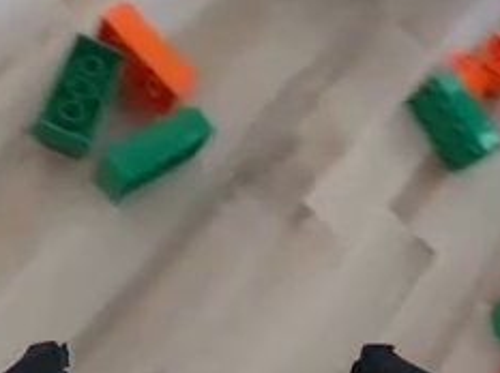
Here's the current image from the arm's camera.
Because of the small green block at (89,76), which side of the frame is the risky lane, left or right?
left

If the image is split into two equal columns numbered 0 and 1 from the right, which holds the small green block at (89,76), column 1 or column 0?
column 1

